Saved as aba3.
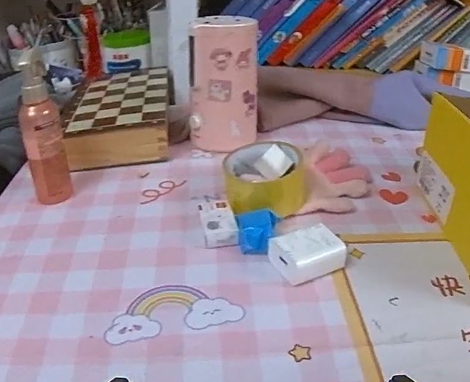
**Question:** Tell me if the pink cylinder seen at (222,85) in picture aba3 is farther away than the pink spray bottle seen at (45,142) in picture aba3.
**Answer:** yes

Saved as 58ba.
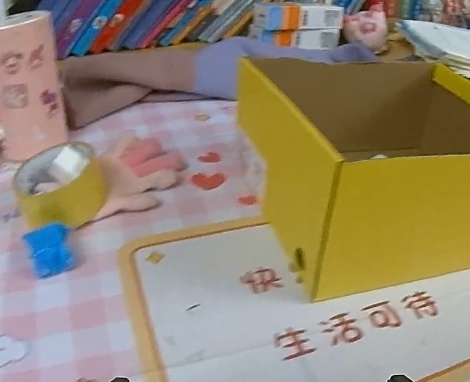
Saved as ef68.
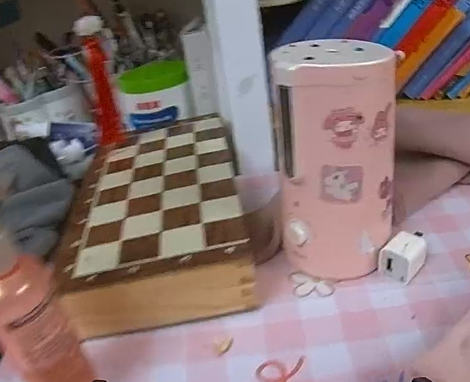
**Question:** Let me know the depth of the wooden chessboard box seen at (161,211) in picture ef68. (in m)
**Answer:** around 0.358 m

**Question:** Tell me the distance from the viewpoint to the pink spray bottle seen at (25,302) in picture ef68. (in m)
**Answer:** around 0.206 m

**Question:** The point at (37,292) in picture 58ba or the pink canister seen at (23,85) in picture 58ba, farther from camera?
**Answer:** the pink canister seen at (23,85) in picture 58ba

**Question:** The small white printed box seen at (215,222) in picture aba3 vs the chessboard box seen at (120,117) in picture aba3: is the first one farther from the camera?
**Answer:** no

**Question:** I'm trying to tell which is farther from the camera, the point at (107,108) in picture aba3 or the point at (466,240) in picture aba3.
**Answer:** the point at (107,108) in picture aba3

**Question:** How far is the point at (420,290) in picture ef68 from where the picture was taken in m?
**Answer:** around 0.309 m

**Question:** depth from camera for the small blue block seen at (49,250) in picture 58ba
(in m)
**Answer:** around 0.336 m

